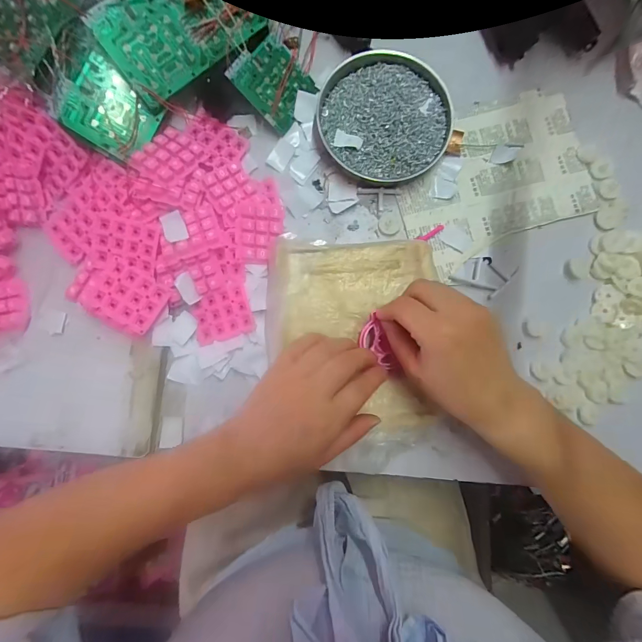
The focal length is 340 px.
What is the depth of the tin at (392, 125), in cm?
35.6
